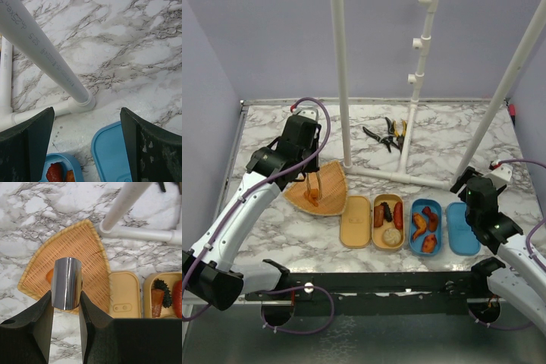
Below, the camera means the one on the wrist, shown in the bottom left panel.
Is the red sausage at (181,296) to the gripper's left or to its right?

right

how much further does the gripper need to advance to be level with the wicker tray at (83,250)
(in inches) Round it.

8 inches

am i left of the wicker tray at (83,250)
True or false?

true

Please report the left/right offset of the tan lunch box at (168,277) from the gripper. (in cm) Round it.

25 centimetres right

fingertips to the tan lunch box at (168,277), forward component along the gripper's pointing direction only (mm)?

151 millimetres

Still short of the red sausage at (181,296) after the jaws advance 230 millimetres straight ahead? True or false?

false

